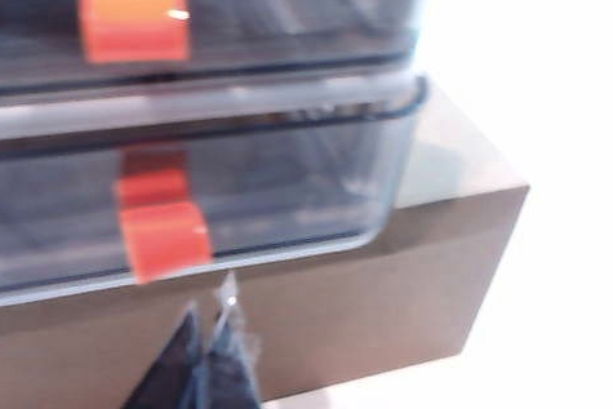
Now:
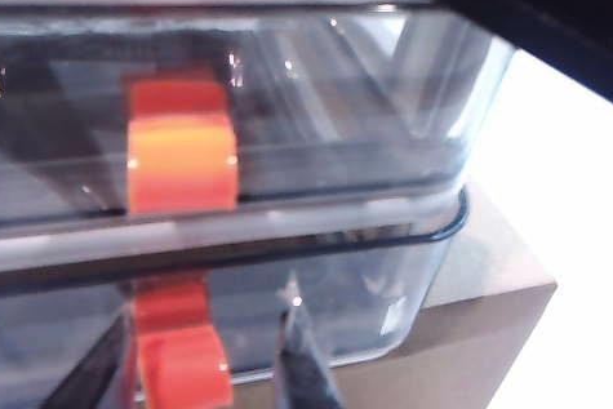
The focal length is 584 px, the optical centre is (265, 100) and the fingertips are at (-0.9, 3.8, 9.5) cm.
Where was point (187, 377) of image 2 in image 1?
[164, 231]
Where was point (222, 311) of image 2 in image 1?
[202, 193]
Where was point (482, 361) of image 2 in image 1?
[466, 264]
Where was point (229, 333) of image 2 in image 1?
[211, 217]
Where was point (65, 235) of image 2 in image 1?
[44, 106]
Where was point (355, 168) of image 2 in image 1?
[310, 44]
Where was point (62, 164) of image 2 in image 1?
[42, 41]
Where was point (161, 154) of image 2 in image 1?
[117, 10]
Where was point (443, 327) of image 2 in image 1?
[421, 226]
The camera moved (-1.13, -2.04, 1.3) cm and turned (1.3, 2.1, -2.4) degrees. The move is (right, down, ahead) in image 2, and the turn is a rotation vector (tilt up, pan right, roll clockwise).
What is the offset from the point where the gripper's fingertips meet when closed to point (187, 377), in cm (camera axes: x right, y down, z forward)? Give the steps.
Same point in image 1: (164, 231)
Lens distortion: small
Without the rotation = (164, 231) rotated by (-1.3, -2.1, 2.4) degrees = (135, 241)
Disparity in y = 241 − 377 = -136 px
Pixels from centre = 241 − 100 = 141 px
Depth = (focal length × move down − pixels from centre × move ahead) / disparity = (584 × (-2.04) − 141 × 1.3) / (-136) = (-1191.36 − 183.3) / (-136) = -1374.66 / (-136) = 10.1 cm
Right of the camera = (x − centre x) × depth / focal length = (187 − 265) × 10.1 / 584 = -1.3 cm
Down from the camera = (y − centre y) × depth / focal length = (377 − 100) × 10.1 / 584 = 4.8 cm
From the fingertips = (right, down, depth) − fingertips = (-1.3, 4.8, 10.1) − (-0.9, 3.8, 9.5) = (-0.4, 1.0, 0.6) cm
Between the fingers? maybe
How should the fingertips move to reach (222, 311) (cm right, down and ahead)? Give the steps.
Same point in image 1: (202, 193)
Lens distortion: small
Without the rotation = (202, 193) rotated by (-1.3, -2.1, 2.4) degrees = (176, 204)
Disparity in y = 204 − 311 = -107 px
Pixels from centre = 204 − 100 = 104 px
Depth = (focal length × move down − pixels from centre × move ahead) / disparity = (584 × (-2.04) − 104 × 1.3) / (-107) = (-1191.36 − 135.2) / (-107) = -1326.56 / (-107) = 12.4 cm
Right of the camera = (x − centre x) × depth / focal length = (222 − 265) × 12.4 / 584 = -0.9 cm
Down from the camera = (y − centre y) × depth / focal length = (311 − 100) × 12.4 / 584 = 4.5 cm
From the fingertips = (right, down, depth) − fingertips = (-0.9, 4.5, 12.4) − (-0.9, 3.8, 9.5) = (0.0, 0.7, 2.9) cm
Between the fingers? no
